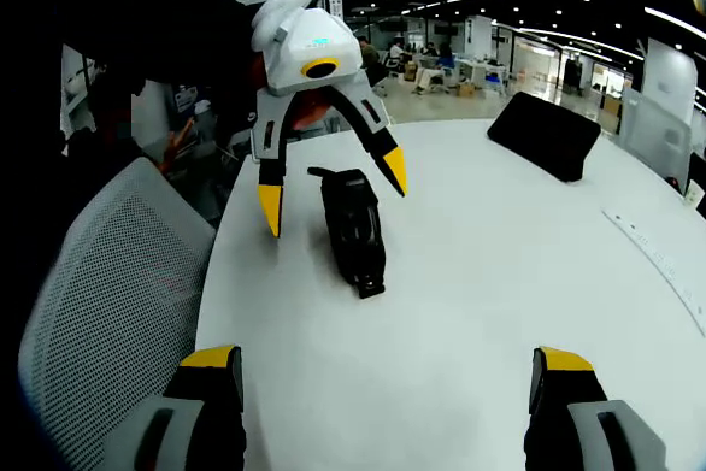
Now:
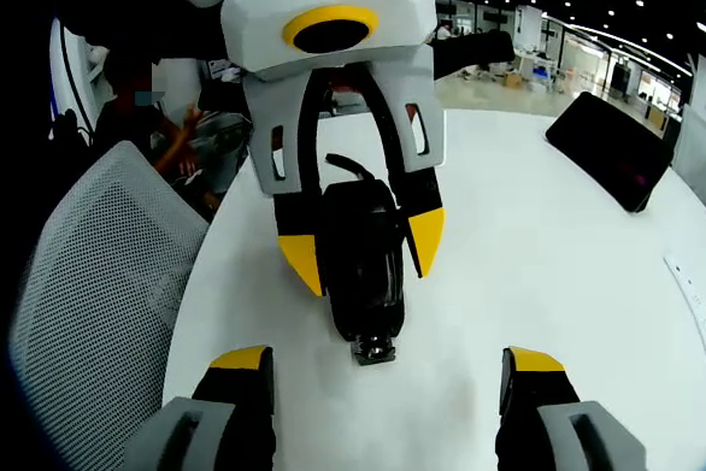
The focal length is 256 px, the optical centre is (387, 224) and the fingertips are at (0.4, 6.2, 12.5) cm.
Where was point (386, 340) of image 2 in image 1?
[376, 276]
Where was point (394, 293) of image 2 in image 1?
[379, 235]
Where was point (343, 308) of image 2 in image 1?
[345, 252]
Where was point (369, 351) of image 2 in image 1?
[365, 284]
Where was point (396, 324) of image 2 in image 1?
[381, 263]
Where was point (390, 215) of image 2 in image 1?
[366, 183]
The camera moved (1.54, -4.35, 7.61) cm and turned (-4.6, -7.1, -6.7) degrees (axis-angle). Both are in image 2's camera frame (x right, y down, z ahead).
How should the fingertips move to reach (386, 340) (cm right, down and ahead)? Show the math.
In image 1: (376, 276)
Lens distortion: too large to triangulate
Depth ≈ 15.0 cm
Right of the camera ≈ -0.1 cm
Down from the camera ≈ 7.4 cm
From the fingertips = (right, down, depth) − fingertips = (-0.1, 7.4, 15.0) − (0.4, 6.2, 12.5) = (-0.5, 1.2, 2.5) cm
Is that point where the fingertips would close? no
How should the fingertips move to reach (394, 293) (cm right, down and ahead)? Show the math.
In image 1: (379, 235)
Lens distortion: small
Corrected for the turn = (379, 235) rotated by (4.6, 7.1, 6.7) degrees = (411, 215)
Disparity in y = 215 − 293 = -78 px
Pixels from centre = 215 − 224 = -9 px
Depth = (focal length × move down − pixels from centre × move ahead) / disparity = (256 × (-4.35) − (-9) × 7.61) / (-78) = (-1113.6 − (-68.49)) / (-78) = -1045.11 / (-78) = 13.4 cm
Right of the camera = (x − centre x) × depth / focal length = (394 − 387) × 13.4 / 256 = 0.4 cm
Down from the camera = (y − centre y) × depth / focal length = (293 − 224) × 13.4 / 256 = 3.6 cm
From the fingertips = (right, down, depth) − fingertips = (0.4, 3.6, 13.4) − (0.4, 6.2, 12.5) = (0.0, -2.6, 0.9) cm
Is that point where the fingertips would close? no
